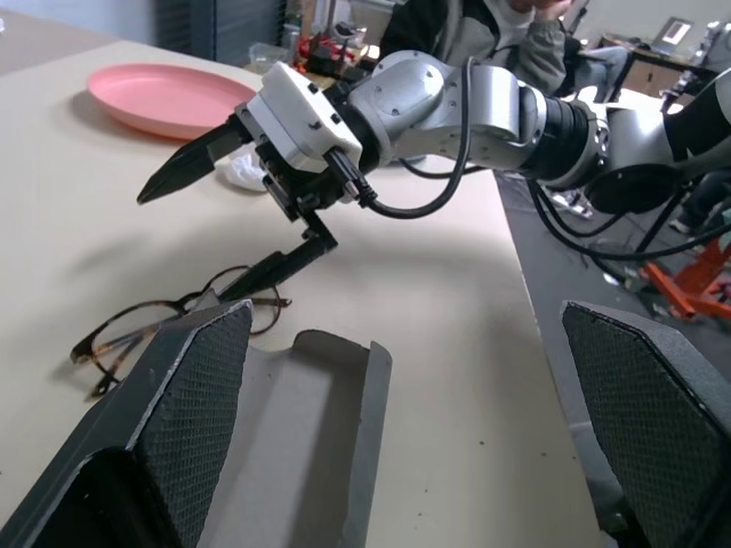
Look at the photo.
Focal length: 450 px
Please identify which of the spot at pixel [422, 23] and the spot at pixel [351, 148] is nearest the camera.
spot at pixel [351, 148]
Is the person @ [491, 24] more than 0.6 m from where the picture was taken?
yes
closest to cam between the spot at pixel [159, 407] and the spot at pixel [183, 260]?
spot at pixel [159, 407]
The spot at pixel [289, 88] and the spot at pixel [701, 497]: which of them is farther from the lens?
spot at pixel [289, 88]
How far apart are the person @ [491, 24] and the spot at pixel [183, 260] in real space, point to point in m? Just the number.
1.175
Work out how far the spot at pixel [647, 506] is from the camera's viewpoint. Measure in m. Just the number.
0.073
